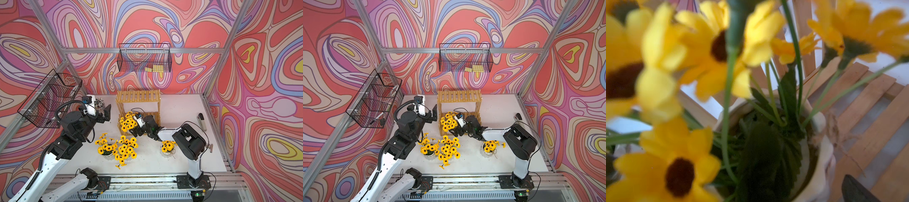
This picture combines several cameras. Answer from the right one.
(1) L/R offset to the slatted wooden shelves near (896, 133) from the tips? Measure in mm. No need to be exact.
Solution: right by 128 mm
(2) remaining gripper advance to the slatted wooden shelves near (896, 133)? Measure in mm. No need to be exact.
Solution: 58 mm
